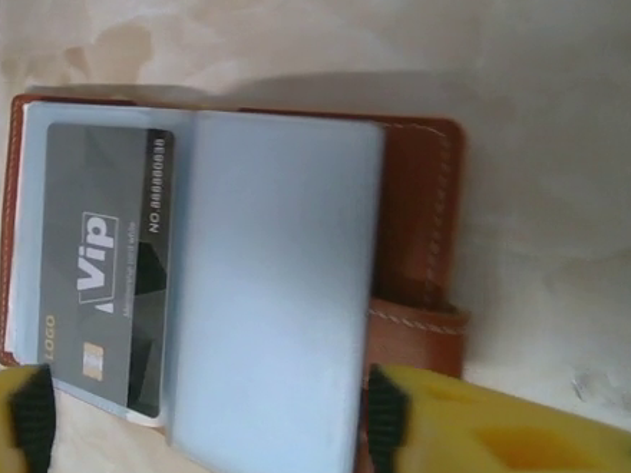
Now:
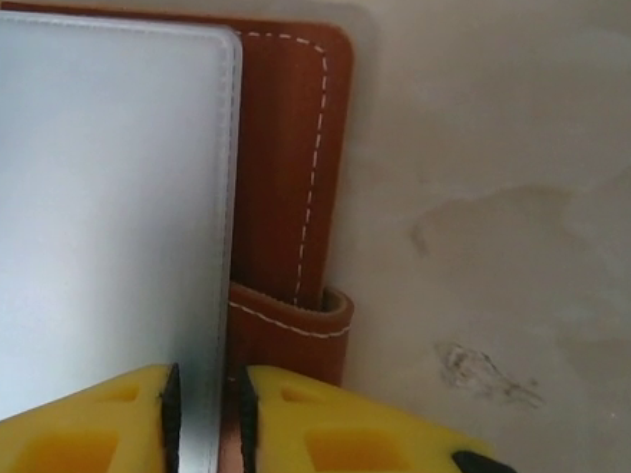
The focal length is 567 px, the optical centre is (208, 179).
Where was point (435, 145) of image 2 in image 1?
[562, 219]
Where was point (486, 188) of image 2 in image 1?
[602, 250]
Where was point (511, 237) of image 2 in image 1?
[623, 286]
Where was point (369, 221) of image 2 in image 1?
[513, 271]
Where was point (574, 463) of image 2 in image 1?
out of view
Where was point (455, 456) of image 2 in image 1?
on the gripper
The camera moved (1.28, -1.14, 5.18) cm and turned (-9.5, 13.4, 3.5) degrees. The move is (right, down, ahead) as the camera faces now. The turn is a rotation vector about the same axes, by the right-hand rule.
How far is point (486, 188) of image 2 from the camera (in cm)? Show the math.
Match in image 1: (602, 250)
Lens distortion: small
With the camera's turn undone = (602, 250) rotated by (9.5, -13.4, -3.5) degrees = (430, 135)
Shift in x = 430 - 486 = -56 px
Pixels from centre = 430 - 208 = 222 px
Depth = (focal length * move right - pixels from centre * move ahead) / shift = (567 * 1.28 - 222 * 5.18) / (-56) = (725.76 - 1149.96) / (-56) = -424.2 / (-56) = 7.6 cm
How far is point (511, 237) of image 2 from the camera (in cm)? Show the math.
Match in image 1: (623, 286)
Lens distortion: too large to triangulate
Depth by eye ≈ 8.2 cm
